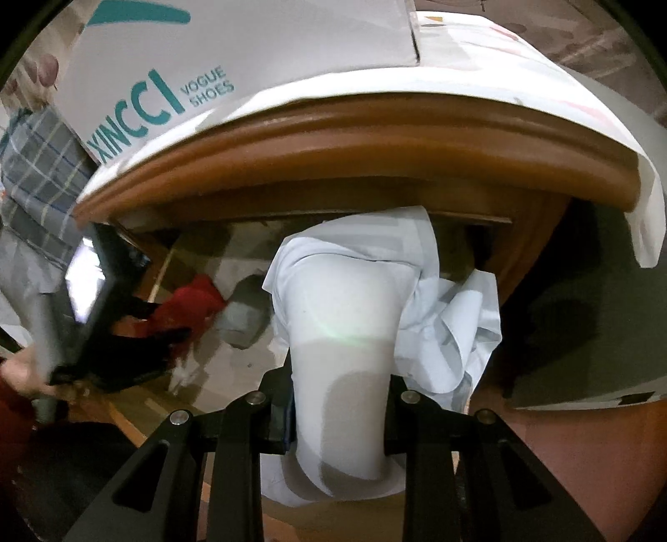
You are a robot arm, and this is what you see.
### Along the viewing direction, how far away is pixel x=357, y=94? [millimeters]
78 millimeters.

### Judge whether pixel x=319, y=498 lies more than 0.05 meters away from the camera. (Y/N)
Y.

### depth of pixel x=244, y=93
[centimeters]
10.3 centimeters.

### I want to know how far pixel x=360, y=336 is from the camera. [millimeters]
92 millimeters.

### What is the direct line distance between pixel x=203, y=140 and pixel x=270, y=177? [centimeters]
4.7 centimeters.

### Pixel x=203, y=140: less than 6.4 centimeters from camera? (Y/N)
N.

